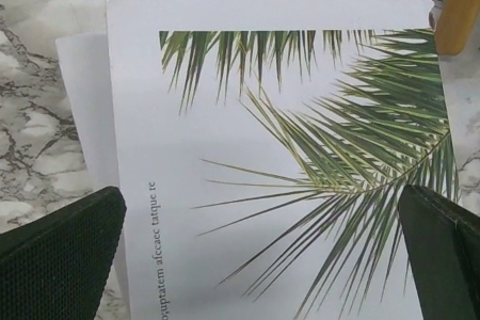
Distance, please: fingertips to the white book at x=324, y=138. No need to be exact. 3 in
